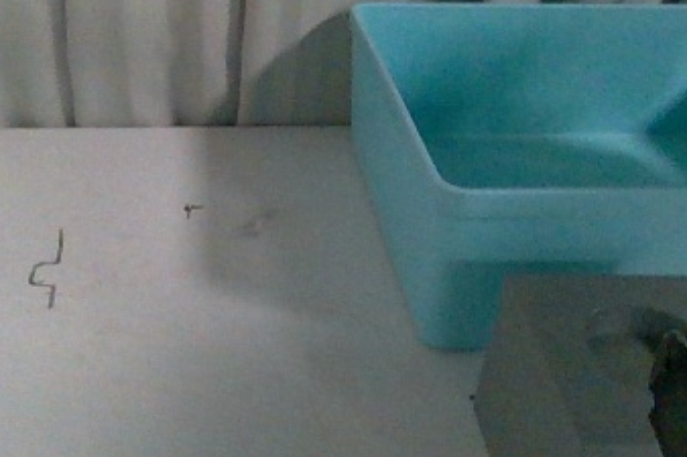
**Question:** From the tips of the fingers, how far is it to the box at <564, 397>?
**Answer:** 220 mm

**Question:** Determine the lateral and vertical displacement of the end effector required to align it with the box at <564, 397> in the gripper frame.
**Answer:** right 108 mm / down 142 mm

